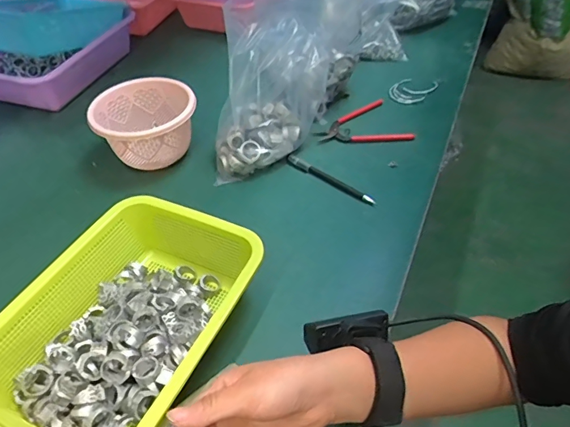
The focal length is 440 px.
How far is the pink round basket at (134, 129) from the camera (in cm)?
66.5
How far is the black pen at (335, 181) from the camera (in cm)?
62.9
